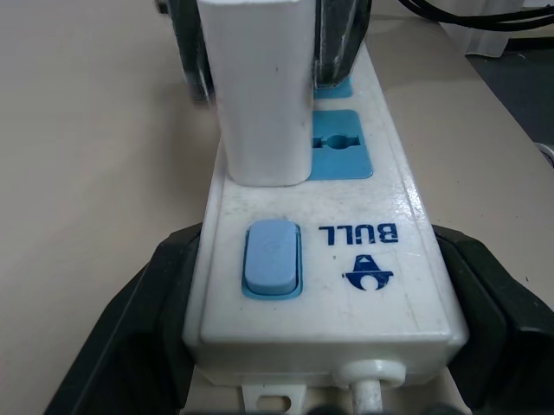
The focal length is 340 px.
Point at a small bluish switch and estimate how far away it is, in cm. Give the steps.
Location: (272, 241)
Opposite edges: (245, 257), (296, 257)
Size in pixels = 296 - 245 = 51 px
Physical size ≈ 1.1 cm
Depth = focal length × physical size / size in pixels = 340 × 1.1 / 51 = 7.3 cm
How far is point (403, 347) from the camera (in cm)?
6.6
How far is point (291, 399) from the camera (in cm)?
8.1
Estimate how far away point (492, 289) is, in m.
0.06
